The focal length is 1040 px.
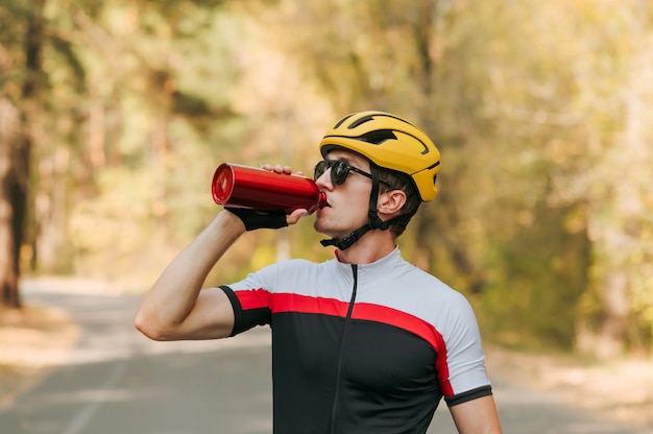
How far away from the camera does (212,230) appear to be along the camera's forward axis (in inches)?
118

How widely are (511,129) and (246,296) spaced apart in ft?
57.3

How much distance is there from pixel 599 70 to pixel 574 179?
2.14m

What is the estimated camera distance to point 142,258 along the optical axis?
5972 centimetres

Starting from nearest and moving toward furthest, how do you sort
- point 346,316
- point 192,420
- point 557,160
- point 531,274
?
point 346,316
point 192,420
point 557,160
point 531,274

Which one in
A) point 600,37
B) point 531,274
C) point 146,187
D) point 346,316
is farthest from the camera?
point 146,187

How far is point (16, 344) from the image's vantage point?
21.2 meters

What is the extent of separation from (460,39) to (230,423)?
50.0 feet

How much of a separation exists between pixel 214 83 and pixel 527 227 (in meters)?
28.7

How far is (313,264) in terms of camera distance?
3.19 meters

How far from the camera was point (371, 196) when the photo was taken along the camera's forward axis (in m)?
3.10

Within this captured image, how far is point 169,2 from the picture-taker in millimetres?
20547

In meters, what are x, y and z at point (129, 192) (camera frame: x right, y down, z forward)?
(-10.94, -1.36, 58.00)

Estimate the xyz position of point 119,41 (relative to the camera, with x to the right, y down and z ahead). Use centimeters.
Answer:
(-438, -372, 2205)

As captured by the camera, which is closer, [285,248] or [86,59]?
[86,59]

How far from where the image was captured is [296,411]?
2.95 m

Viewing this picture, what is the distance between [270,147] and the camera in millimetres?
48719

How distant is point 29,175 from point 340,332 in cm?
2484

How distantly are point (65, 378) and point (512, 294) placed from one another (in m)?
11.5

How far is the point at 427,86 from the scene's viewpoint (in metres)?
23.9

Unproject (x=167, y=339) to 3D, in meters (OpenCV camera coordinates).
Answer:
(-0.46, 0.36, 3.04)

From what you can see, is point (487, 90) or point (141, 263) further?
point (141, 263)

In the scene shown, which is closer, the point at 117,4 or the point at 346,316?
the point at 346,316
